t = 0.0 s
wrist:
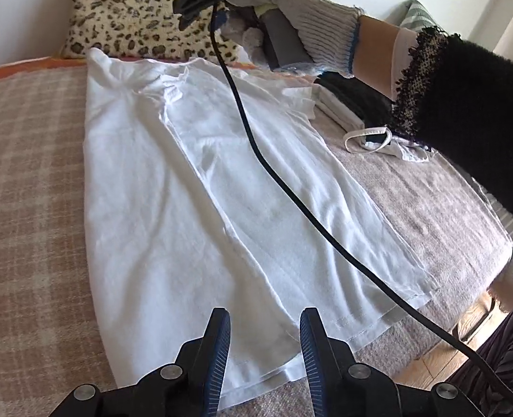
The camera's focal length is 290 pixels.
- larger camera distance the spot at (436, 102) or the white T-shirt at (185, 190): white T-shirt at (185, 190)
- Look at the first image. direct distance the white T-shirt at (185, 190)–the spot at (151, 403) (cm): 20.1
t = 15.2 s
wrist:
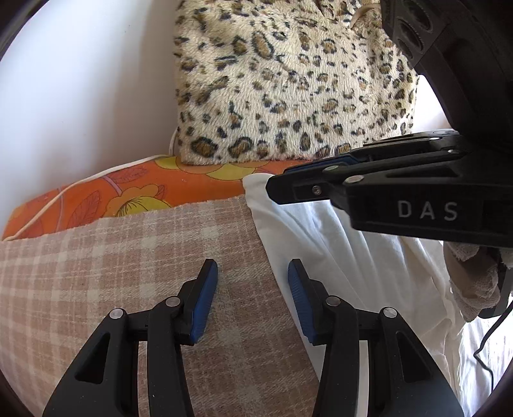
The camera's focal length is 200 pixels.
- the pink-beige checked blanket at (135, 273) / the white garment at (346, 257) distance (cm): 15.0
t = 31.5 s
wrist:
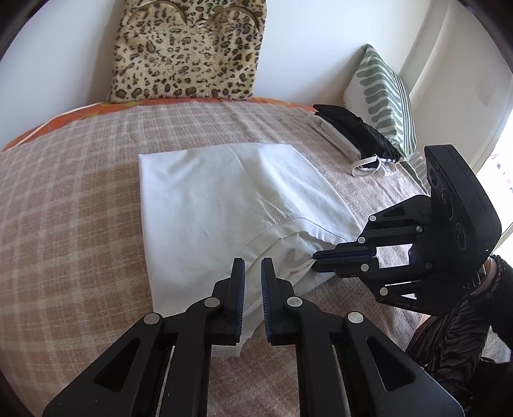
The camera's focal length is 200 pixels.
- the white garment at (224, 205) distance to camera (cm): 17.8
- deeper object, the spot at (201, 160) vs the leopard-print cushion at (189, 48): leopard-print cushion at (189, 48)
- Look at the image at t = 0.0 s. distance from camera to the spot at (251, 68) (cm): 60.7
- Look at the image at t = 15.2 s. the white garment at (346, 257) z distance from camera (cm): 12.8
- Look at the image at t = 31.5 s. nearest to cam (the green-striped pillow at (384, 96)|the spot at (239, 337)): spot at (239, 337)
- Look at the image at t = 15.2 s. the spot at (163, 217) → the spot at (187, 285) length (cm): 7.7
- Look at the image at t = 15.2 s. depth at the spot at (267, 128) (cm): 18.8
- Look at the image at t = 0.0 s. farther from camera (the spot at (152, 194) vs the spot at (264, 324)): spot at (152, 194)
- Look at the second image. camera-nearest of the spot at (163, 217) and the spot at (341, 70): spot at (163, 217)
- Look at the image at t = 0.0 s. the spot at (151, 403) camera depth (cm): 5.8
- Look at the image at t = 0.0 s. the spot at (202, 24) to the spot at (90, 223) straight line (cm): 49.7
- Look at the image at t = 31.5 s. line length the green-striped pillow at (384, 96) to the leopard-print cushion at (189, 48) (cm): 77.6
